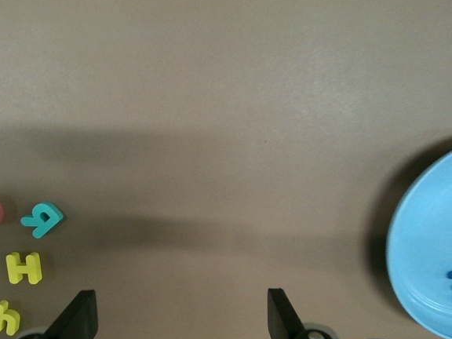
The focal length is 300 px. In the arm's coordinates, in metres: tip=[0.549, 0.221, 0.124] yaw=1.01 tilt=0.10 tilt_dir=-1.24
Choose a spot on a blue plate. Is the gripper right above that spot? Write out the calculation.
Blue plate: at (419, 243)
Spot straight below the gripper: (198, 220)
Error right in the picture ~ 0.206 m
Error up in the picture ~ -0.022 m
Picture right, in the arm's axes = (cos(yaw), sin(yaw)) = (cos(1.01), sin(1.01)) = (0.532, 0.847)
Picture up, in the arm's axes = (-sin(yaw), cos(yaw)) = (-0.847, 0.532)
Move = error right * picture right + error up * picture up = 0.206 * (0.532, 0.847) + (-0.022) * (-0.847, 0.532) = (0.128, 0.163) m
New position = tip + move = (0.549, 0.221) + (0.128, 0.163) = (0.677, 0.384) m
Distance to move = sqrt(0.128**2 + 0.163**2) = 0.207 m
Lined up (within 0.02 m)? 0.207 >= 0.02, so no
